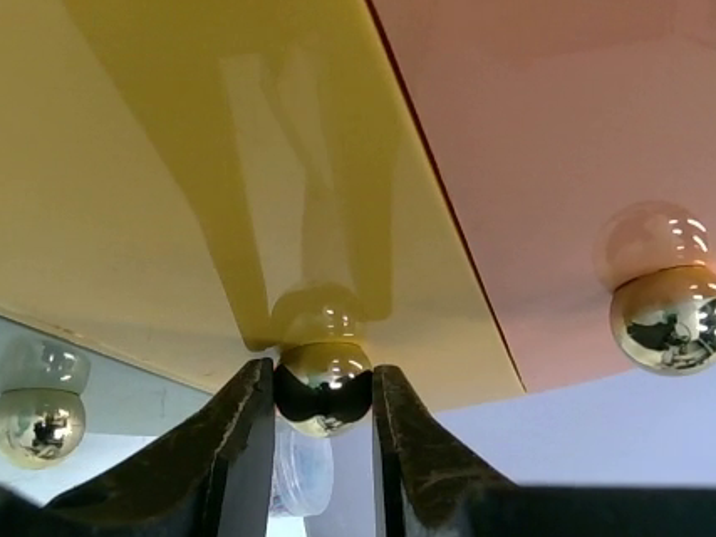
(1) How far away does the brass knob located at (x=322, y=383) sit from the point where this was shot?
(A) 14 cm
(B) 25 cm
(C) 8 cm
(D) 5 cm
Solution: (A) 14 cm
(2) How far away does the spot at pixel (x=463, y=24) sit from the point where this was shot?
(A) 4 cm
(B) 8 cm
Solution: (B) 8 cm
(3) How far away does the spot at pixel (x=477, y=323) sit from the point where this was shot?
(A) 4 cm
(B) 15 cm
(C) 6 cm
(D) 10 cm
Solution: (B) 15 cm
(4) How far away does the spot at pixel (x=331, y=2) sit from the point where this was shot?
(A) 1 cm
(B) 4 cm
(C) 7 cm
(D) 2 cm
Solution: (C) 7 cm
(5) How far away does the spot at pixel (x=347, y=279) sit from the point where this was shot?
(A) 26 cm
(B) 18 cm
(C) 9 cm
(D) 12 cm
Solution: (D) 12 cm
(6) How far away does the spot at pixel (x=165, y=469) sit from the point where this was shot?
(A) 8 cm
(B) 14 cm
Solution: (A) 8 cm
